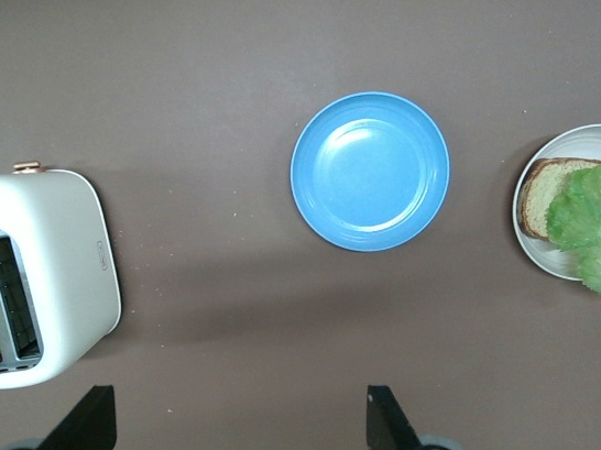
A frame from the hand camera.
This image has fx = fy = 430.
> If someone looks at this photo as it is, which side, right or left, should they search for the toaster?
left
> Which side edge, left or right, could the toaster reach with the shorter sideways trip?
left
